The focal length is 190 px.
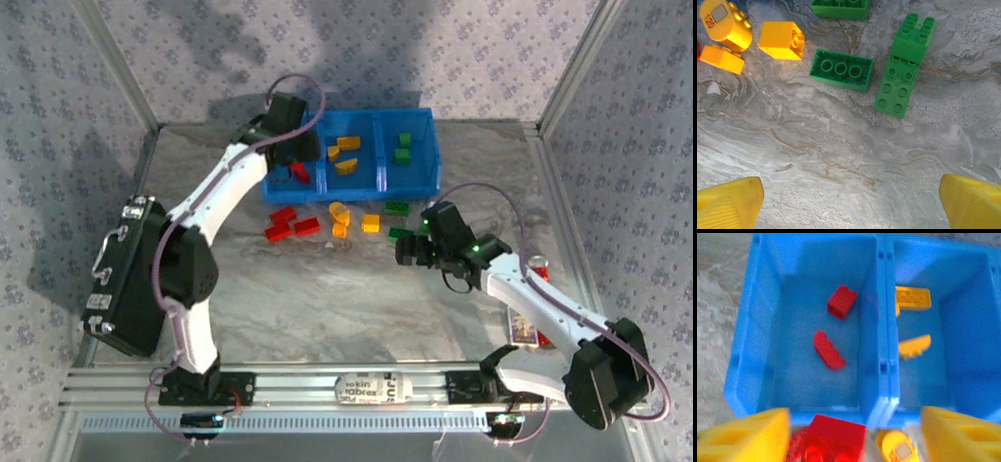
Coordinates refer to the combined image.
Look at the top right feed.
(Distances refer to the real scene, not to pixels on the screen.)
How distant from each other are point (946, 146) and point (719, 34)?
28.6cm

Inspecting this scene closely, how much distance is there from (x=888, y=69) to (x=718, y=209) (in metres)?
0.17

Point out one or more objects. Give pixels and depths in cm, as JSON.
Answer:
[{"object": "green plate", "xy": [894, 90], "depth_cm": 18.6}, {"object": "green lego", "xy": [841, 70], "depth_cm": 20.7}]

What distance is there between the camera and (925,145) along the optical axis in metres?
0.19

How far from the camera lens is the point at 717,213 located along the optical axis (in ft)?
0.21

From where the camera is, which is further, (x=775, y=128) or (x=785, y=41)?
(x=775, y=128)

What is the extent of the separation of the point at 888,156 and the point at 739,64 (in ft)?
0.71

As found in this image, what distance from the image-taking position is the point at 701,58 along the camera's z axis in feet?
0.72

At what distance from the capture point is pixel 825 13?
219mm

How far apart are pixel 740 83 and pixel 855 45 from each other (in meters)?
0.16

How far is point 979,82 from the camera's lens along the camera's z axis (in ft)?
0.62

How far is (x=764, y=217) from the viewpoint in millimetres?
217

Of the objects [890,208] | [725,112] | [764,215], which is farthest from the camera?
[725,112]

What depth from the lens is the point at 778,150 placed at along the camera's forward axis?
22.3cm

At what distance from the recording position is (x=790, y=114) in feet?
0.74

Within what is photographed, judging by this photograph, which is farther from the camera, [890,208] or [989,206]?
[890,208]

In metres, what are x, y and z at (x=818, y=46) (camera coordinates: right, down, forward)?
(-0.037, -0.084, 0.228)

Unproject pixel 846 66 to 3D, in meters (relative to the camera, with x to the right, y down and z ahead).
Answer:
(-0.003, -0.050, 0.195)
